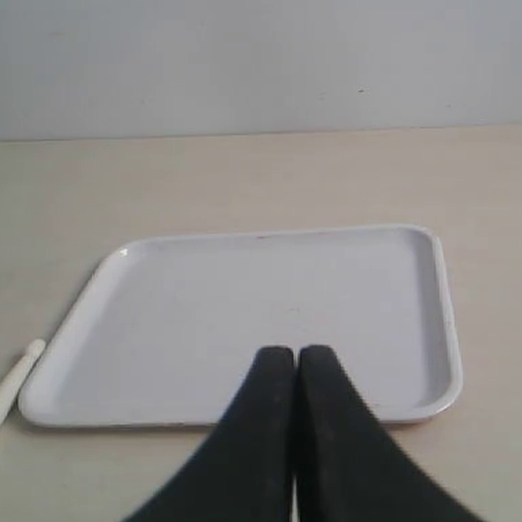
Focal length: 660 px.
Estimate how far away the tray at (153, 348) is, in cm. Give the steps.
Actual size ≈ 26.1 cm
Edges: (60, 329), (452, 322)
Size in the image = sqrt((452 - 60)^2 + (329 - 322)^2) = 392 px
Depth = focal length * actual size / size in the image = 660 * 26.1 / 392 = 43.9 cm
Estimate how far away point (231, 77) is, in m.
0.709
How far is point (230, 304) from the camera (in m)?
0.466
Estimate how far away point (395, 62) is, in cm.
66.2
